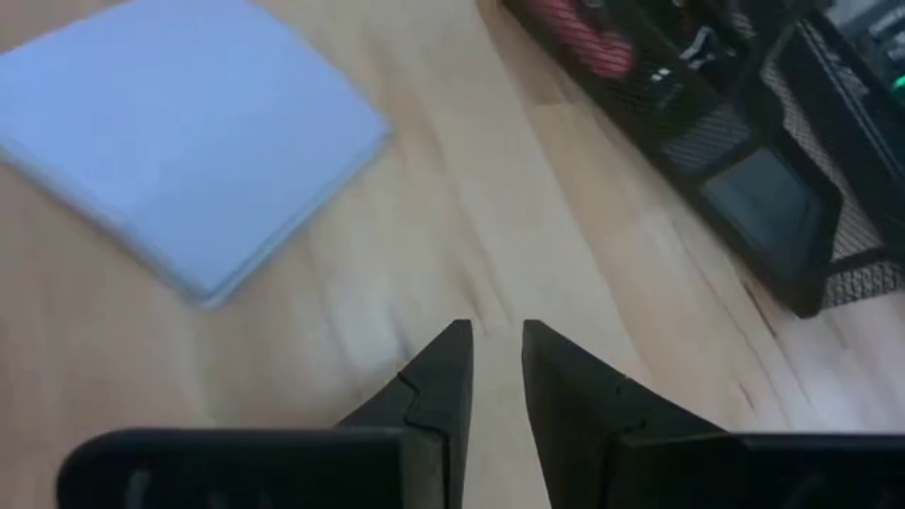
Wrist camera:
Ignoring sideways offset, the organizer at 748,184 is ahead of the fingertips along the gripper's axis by 0.13 m.
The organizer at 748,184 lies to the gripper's right.
